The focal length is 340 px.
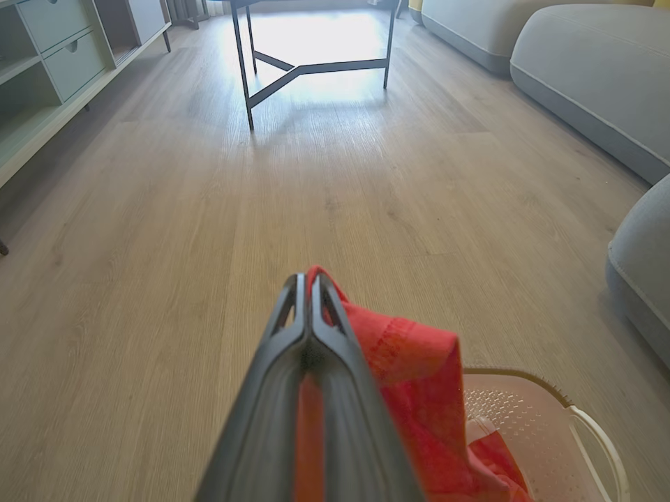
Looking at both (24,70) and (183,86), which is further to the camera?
(183,86)

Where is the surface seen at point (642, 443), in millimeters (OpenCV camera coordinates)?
(477, 300, 536)

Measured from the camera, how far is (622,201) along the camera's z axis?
98.8 cm

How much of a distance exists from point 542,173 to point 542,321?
1.962ft

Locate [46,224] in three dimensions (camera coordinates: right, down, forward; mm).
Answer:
(-834, -77, 936)

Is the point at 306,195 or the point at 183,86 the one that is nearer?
the point at 306,195

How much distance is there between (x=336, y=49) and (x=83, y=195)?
70.80 inches

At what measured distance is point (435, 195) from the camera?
1007mm

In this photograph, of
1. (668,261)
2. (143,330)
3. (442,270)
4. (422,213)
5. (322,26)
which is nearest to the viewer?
(668,261)

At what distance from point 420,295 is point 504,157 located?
0.695m

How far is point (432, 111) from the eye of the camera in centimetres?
142.5

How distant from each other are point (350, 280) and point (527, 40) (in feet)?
4.536

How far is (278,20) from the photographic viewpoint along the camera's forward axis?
2.790m

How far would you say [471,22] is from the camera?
5.904ft

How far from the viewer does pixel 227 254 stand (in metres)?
0.844

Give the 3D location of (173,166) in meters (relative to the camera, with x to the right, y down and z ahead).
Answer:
(-0.552, -0.290, 1.138)

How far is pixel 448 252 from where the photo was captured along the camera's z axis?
2.761 feet

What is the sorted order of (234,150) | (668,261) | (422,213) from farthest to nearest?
(234,150)
(422,213)
(668,261)

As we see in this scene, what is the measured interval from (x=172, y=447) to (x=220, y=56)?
2178 mm

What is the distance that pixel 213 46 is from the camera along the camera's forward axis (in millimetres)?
2203

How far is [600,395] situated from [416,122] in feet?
3.530

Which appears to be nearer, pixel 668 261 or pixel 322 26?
pixel 668 261

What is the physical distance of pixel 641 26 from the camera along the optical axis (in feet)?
3.477
